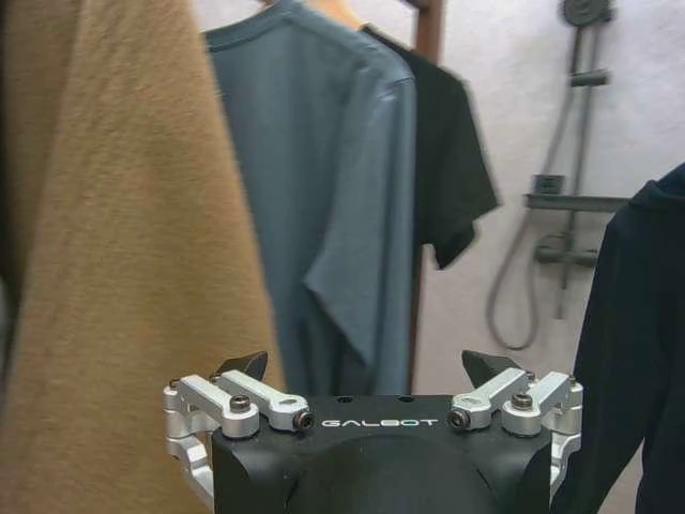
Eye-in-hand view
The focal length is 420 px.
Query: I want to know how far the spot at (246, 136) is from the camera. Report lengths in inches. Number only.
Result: 17.6
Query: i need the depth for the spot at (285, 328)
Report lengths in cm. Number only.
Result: 47.7
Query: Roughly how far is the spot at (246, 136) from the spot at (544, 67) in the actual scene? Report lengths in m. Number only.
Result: 1.258
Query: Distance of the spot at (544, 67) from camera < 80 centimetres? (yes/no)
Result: No
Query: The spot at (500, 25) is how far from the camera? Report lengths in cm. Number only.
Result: 138.5
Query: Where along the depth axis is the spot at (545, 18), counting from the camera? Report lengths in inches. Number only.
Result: 52.3
